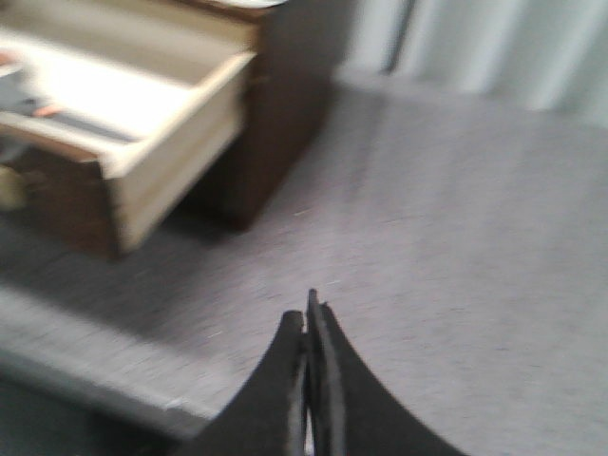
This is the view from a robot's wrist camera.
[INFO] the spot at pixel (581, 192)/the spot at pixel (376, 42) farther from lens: the spot at pixel (376, 42)
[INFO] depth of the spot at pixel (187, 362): 35 cm
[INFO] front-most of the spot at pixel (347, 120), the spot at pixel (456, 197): the spot at pixel (456, 197)
